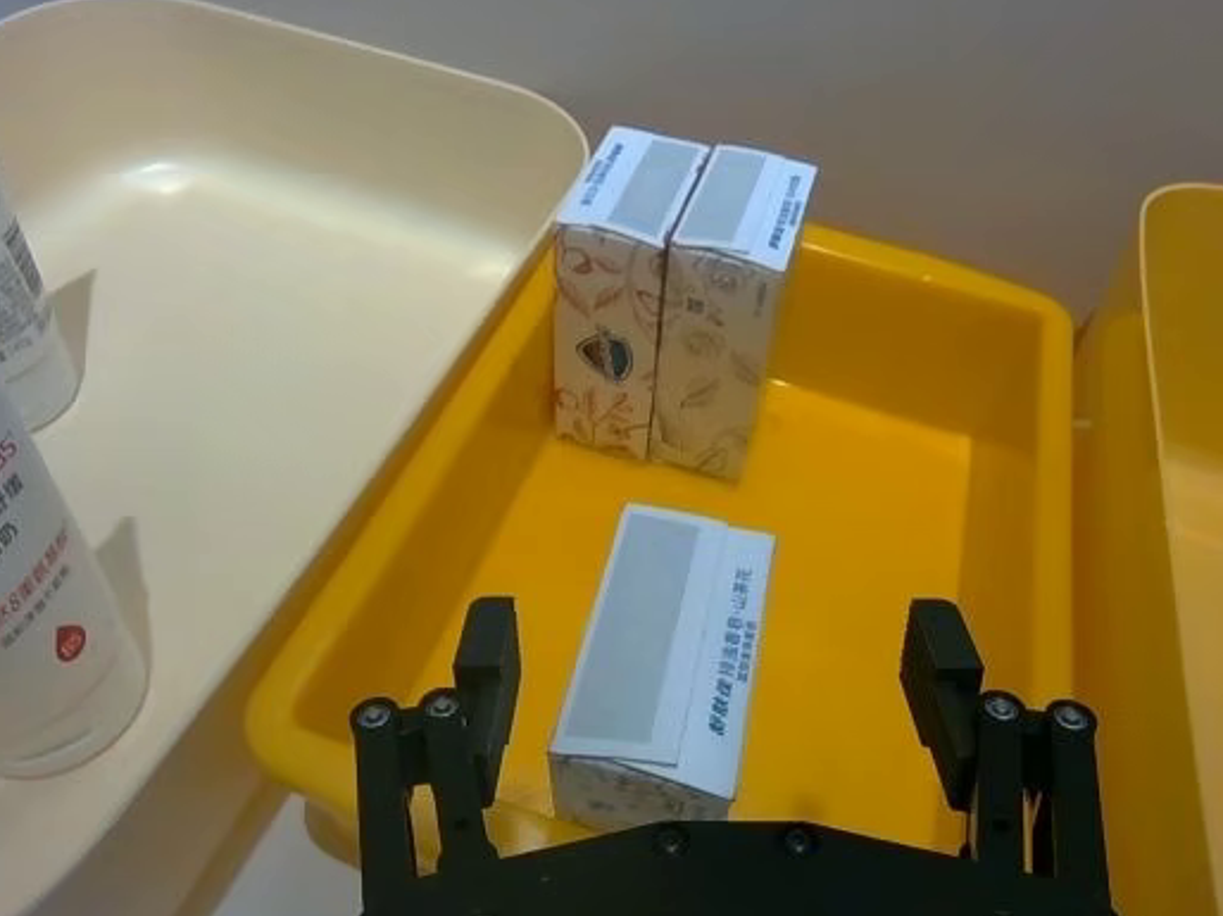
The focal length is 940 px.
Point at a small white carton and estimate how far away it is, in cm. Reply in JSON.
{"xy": [655, 712], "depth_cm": 17.6}
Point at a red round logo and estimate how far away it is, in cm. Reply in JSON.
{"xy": [72, 636], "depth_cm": 23.2}
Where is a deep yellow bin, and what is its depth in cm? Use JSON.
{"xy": [907, 465], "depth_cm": 36.7}
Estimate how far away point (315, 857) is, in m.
0.250
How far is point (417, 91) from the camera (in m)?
0.386
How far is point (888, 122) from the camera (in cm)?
33.9
